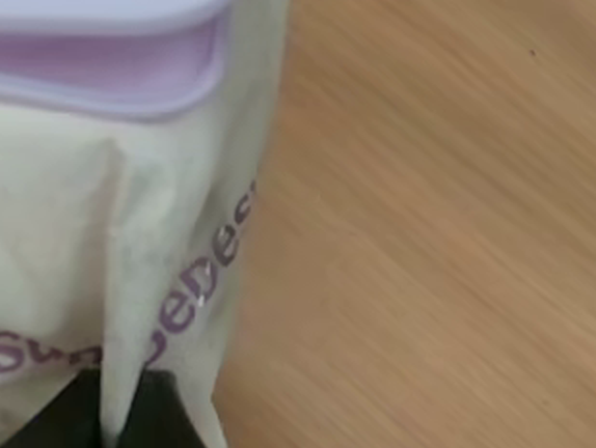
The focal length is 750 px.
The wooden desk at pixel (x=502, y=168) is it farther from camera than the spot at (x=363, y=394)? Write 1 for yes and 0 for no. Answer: 1
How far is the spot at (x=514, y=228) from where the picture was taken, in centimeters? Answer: Approximately 25.1 cm.
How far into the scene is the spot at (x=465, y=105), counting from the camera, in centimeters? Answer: Approximately 27.3 cm.
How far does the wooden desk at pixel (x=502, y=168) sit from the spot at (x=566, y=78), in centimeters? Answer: Approximately 7.6 cm.
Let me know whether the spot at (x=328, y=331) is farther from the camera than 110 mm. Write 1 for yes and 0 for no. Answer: 1
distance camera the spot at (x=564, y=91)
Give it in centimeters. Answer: Approximately 31.0 cm.
